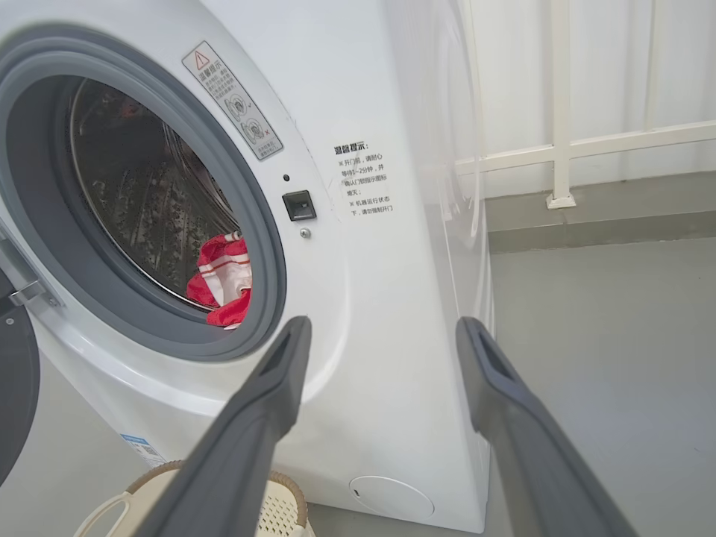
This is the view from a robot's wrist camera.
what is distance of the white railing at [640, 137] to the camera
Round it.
Maybe 75 cm.
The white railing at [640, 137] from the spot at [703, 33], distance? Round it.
Roughly 21 cm.
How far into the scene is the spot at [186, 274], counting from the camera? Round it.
Somewhere near 59 cm.
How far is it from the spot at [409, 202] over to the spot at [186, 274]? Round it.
Approximately 48 cm.
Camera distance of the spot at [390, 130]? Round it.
It's about 19 cm away.
